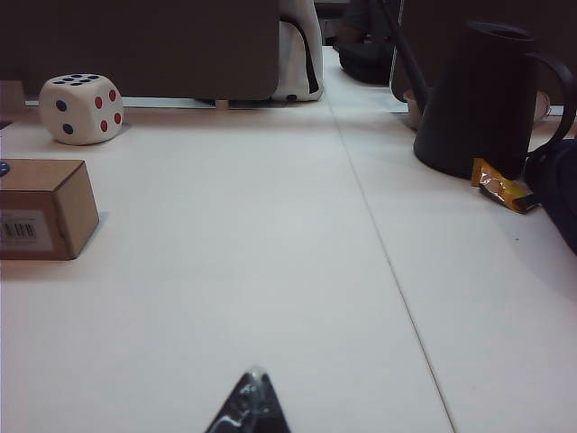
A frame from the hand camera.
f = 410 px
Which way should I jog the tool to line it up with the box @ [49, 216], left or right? Left for the box @ [49, 216].
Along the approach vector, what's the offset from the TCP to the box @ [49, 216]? 22.0 cm.
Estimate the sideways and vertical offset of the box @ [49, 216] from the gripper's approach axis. Go 19.5 cm to the left and 9.5 cm down.
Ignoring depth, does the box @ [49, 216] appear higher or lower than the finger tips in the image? The box @ [49, 216] is higher in the image.
